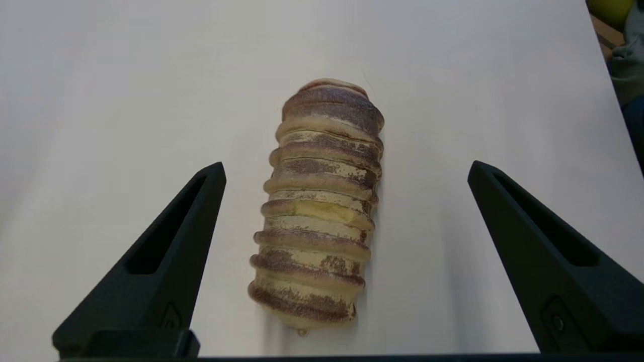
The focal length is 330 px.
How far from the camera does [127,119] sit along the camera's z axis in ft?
0.782

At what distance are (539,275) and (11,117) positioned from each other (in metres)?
0.337

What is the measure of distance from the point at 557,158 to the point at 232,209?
0.227 m

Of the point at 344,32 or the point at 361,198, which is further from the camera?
the point at 344,32

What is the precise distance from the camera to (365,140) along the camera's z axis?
0.185m

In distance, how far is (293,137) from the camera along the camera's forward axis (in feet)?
0.603

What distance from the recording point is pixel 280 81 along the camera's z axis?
250 millimetres

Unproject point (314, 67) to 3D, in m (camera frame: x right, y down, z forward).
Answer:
(-0.010, -0.093, 0.255)

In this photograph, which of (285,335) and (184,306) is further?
(285,335)

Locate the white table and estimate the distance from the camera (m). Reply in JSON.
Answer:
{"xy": [100, 100], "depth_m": 0.245}

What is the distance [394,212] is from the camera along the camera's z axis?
212 mm

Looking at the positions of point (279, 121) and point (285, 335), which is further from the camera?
point (279, 121)

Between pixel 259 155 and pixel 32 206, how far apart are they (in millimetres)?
154

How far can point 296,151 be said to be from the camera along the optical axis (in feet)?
0.578

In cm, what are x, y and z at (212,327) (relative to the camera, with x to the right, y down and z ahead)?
(-6.7, 8.2, 18.8)

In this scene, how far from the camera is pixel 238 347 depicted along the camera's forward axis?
184mm

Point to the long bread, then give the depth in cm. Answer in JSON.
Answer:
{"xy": [317, 210], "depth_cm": 16.7}

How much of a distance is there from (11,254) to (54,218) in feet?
0.100

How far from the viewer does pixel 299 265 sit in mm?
157
